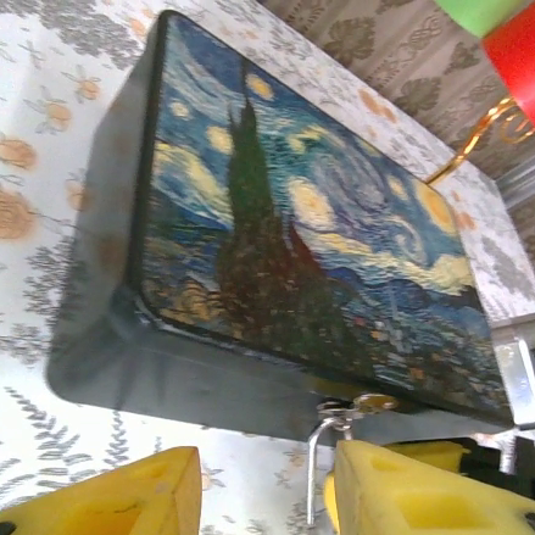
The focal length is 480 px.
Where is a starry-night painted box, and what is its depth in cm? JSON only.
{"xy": [271, 267], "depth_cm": 19.1}
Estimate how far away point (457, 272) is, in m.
0.31
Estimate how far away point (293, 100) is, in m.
0.27
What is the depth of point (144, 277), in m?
0.15
